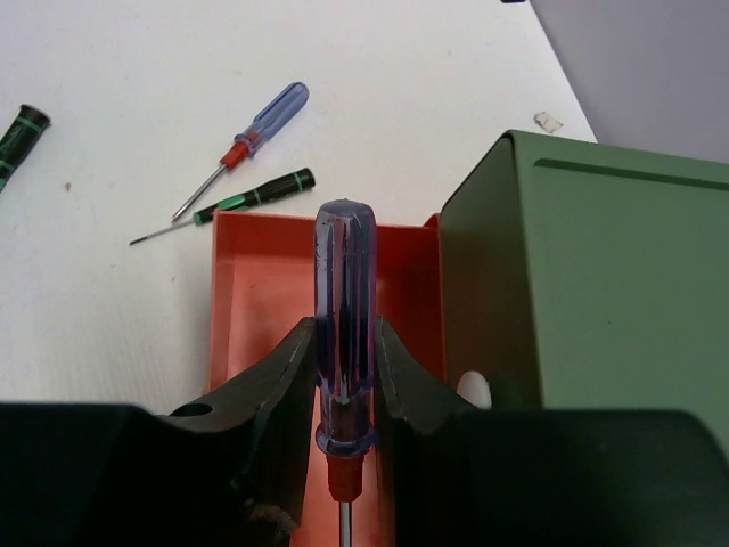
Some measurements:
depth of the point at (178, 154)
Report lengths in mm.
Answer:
357 mm
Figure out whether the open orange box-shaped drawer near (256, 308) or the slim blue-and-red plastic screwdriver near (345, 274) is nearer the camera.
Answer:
the slim blue-and-red plastic screwdriver
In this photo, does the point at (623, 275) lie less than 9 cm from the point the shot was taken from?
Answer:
no
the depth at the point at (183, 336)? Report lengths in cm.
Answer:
31.9 cm
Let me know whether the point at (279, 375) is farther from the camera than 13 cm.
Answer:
no
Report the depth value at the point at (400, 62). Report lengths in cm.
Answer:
43.4 cm
